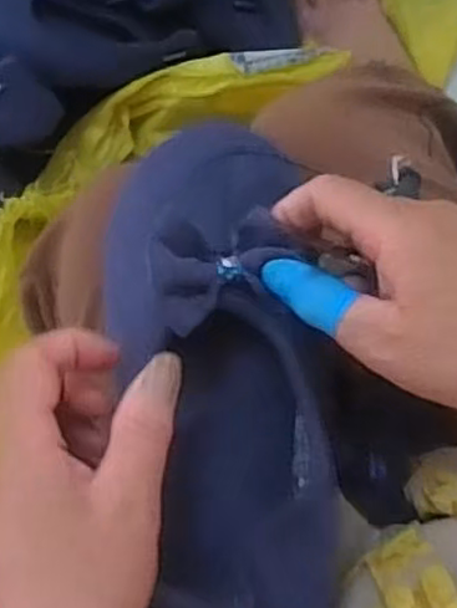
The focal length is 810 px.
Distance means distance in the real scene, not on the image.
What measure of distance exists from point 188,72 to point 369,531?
45.2cm

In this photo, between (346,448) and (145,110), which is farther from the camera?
(145,110)

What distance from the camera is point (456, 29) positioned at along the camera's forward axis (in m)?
0.799

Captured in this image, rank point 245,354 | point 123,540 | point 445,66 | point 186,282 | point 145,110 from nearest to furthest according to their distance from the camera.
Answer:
point 123,540, point 186,282, point 245,354, point 145,110, point 445,66

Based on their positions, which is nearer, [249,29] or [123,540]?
[123,540]

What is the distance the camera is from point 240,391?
1.212 ft

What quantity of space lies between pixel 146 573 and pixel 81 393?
0.084m

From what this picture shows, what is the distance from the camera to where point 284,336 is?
0.345 m

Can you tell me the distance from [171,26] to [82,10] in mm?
85

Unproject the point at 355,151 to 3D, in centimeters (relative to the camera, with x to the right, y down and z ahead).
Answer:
(6.3, -7.7, 40.9)

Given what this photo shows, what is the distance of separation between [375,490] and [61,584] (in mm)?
180

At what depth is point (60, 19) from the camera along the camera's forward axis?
0.698 m

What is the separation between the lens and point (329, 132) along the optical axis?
41.6 cm

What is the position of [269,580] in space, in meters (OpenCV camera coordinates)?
(0.017, 0.116, 0.348)

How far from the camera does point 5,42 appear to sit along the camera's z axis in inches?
26.59

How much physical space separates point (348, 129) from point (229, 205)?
0.095 metres

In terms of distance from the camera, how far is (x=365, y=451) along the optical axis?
0.402 metres

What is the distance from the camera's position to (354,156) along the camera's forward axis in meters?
0.408

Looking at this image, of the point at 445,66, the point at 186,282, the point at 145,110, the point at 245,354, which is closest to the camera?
the point at 186,282

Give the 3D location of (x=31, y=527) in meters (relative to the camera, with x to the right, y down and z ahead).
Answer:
(-0.068, 0.077, 0.278)

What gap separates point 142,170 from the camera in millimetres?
361
